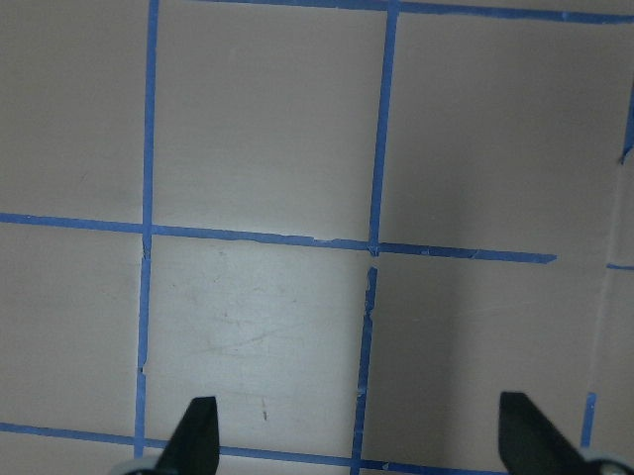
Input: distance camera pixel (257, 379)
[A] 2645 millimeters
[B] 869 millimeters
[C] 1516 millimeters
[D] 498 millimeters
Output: [D] 498 millimeters
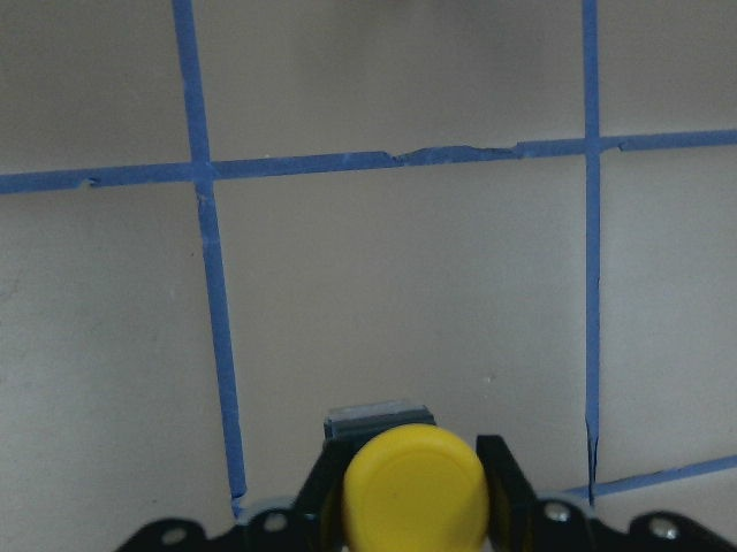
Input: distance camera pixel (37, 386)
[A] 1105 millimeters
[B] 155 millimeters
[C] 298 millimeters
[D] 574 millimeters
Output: [C] 298 millimeters
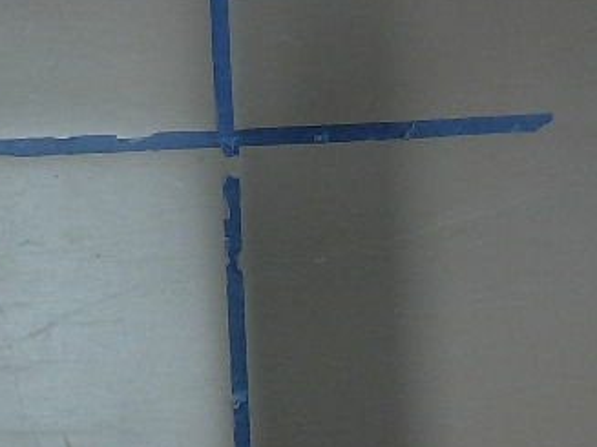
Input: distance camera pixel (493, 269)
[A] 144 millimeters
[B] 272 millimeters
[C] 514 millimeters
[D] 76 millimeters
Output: [C] 514 millimeters
